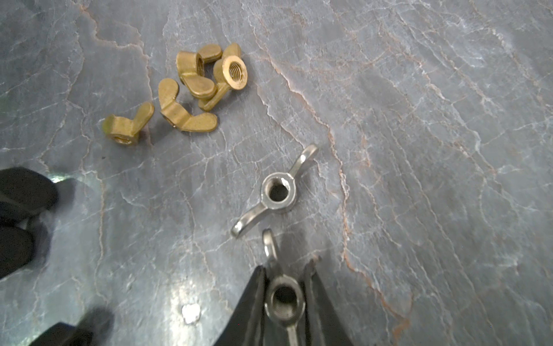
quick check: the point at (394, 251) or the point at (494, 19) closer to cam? Comparing how far the point at (394, 251) and the point at (494, 19) are from the camera, the nearer is the point at (394, 251).
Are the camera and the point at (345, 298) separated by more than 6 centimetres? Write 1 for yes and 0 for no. 1
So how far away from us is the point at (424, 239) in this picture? Measured from the camera, the point at (424, 239) is 10.1 centimetres away.
